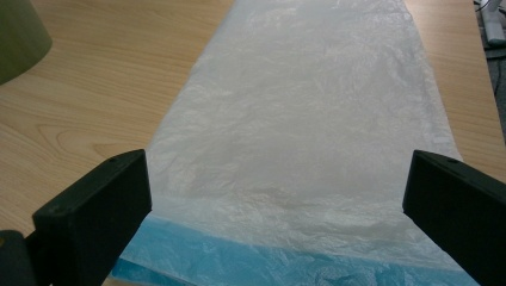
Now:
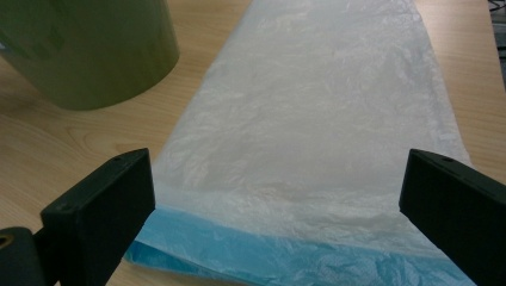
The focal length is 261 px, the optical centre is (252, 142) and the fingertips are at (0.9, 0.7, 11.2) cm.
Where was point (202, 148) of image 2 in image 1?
[188, 150]
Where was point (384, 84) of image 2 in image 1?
[377, 84]
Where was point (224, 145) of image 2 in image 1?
[213, 147]
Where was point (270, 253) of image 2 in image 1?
[264, 265]
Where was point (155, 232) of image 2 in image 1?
[138, 246]
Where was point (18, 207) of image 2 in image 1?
out of view
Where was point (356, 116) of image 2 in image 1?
[349, 117]
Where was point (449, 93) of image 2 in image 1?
[441, 95]
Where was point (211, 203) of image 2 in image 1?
[200, 211]
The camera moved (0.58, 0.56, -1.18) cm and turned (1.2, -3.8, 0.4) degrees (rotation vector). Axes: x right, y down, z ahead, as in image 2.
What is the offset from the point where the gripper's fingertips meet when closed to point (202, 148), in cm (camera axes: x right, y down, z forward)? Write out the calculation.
Match in image 1: (188, 150)
Lens distortion: small
With the camera's turn undone = (188, 150) rotated by (-1.2, 3.8, -0.4) degrees = (206, 156)
Shift in y = 156 - 148 = 8 px, too small to triangulate
Depth ≈ 21.2 cm
Right of the camera = (x - centre x) × depth / focal length = (202 - 252) × 21.2 / 261 = -4.1 cm
Down from the camera = (y - centre y) × depth / focal length = (148 - 142) × 21.2 / 261 = 0.5 cm
From the fingertips = (right, down, depth) - fingertips = (-4.1, 0.5, 21.2) - (0.9, 0.7, 11.2) = (-5.0, -0.2, 10.0) cm
Would closing now pinch that exact spot? no
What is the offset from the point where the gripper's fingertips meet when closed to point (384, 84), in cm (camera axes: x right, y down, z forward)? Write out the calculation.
Match in image 1: (377, 84)
Lens distortion: small
With the camera's turn undone = (377, 84) rotated by (-1.2, 3.8, -0.4) degrees = (398, 87)
Shift in x = 398 - 384 = 14 px
Pixels from centre = 398 - 252 = 146 px
Depth = (focal length × move right - pixels from centre × move ahead) / shift = (261 × 0.58 - 146 × (-1.18)) / 14 = (151.38 - (-172.28)) / 14 = 323.66 / 14 = 23.1 cm
Right of the camera ≈ 11.9 cm
Down from the camera ≈ -5.2 cm
From the fingertips = (right, down, depth) - fingertips = (11.9, -5.2, 23.1) - (0.9, 0.7, 11.2) = (11.0, -5.9, 11.9) cm
Would closing now pinch that exact spot? no
